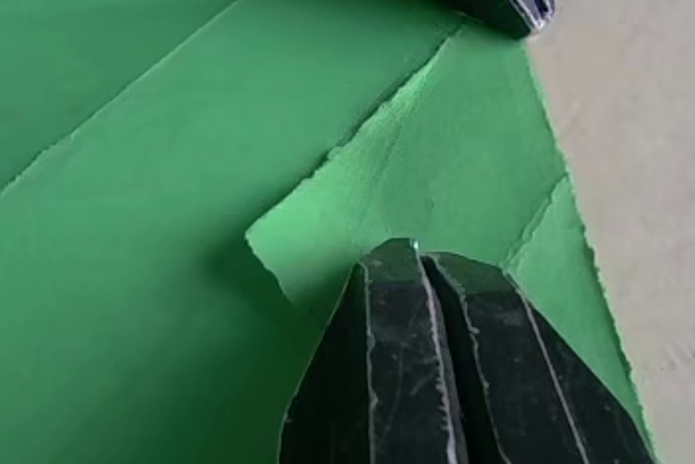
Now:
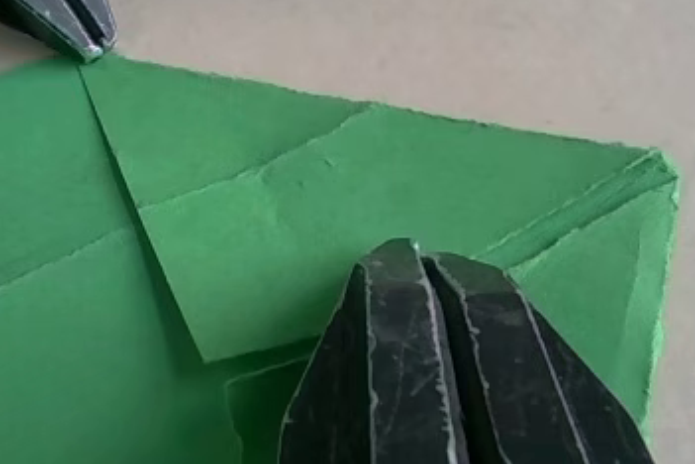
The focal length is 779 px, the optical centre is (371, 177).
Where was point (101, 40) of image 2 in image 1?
moved
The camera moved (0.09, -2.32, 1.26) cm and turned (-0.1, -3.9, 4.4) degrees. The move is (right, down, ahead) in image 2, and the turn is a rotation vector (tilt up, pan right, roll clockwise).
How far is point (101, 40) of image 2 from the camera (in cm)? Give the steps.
Match in image 1: it moved, so can't triangulate
Estimated depth ≈ 12.8 cm
